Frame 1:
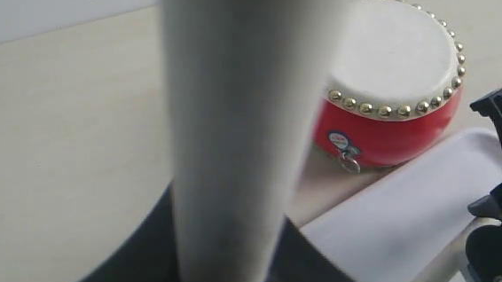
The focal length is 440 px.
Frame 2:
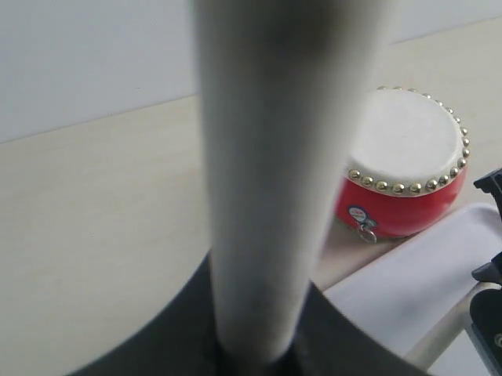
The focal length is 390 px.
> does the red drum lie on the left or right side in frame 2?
Right
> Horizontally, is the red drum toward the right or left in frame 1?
Right
